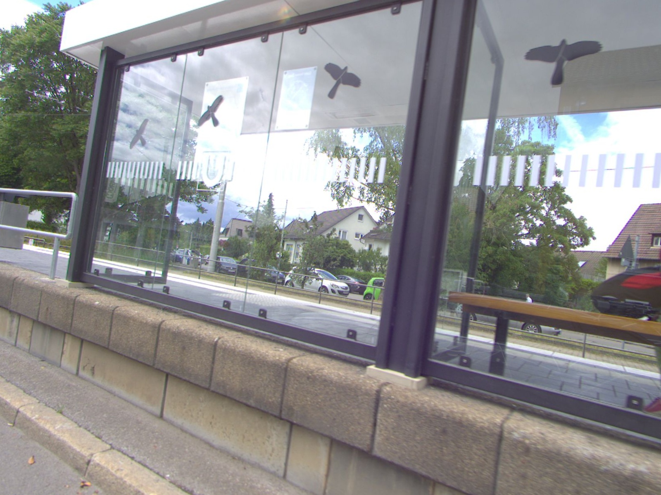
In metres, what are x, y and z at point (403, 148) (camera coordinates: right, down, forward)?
(0.39, -0.51, 2.19)

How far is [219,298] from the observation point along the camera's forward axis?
5062 millimetres

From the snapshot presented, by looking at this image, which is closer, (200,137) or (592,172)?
(592,172)

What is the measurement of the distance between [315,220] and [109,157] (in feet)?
48.6

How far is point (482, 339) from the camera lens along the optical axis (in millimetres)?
4348

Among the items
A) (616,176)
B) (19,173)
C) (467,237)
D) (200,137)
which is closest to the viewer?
(616,176)

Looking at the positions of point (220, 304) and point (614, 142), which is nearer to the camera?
point (614, 142)

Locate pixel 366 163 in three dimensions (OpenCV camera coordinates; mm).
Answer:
(226, -502, 2528)

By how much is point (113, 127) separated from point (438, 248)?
12.0ft

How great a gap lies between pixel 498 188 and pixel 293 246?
6326cm

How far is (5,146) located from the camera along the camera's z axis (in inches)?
1191

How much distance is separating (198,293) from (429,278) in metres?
3.73

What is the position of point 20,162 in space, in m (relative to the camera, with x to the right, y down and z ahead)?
(-24.79, -6.54, 34.16)

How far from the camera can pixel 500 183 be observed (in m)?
2.02

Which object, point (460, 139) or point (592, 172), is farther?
point (460, 139)

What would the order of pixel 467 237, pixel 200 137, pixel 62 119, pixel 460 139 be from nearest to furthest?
pixel 460 139 < pixel 467 237 < pixel 200 137 < pixel 62 119

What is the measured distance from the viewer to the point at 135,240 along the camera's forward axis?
28.5 metres

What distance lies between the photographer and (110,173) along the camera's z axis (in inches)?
157

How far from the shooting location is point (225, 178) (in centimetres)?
323

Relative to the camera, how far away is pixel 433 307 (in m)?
2.13

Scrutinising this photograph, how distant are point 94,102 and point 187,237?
678 inches

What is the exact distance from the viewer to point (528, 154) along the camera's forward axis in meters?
1.99

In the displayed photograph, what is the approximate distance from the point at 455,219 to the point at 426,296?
42cm
